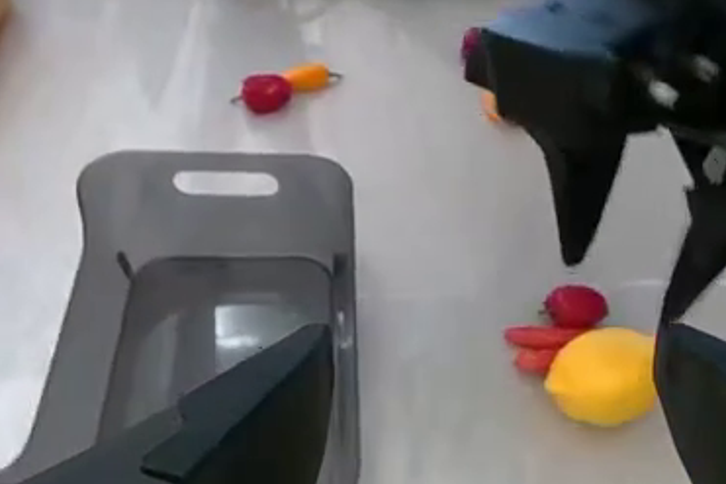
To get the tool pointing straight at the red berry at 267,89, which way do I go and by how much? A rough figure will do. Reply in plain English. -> The lateral and vertical move bringing the gripper in line with the red berry at 267,89 is 139 mm to the left and 10 mm up.
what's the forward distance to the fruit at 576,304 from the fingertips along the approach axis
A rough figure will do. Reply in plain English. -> The axial distance from the jaws to the fruit at 576,304 is 253 mm.
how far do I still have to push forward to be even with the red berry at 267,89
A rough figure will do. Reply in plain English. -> The red berry at 267,89 lies ahead of the gripper tips, along the gripper axis, by 383 mm.
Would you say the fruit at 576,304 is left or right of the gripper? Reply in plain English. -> To grasp the fruit at 576,304, the jaws have to slide right.
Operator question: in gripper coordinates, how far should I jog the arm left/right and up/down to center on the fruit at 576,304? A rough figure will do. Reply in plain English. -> Aligning the claw with the fruit at 576,304 in gripper coordinates takes 71 mm to the right and 103 mm down.
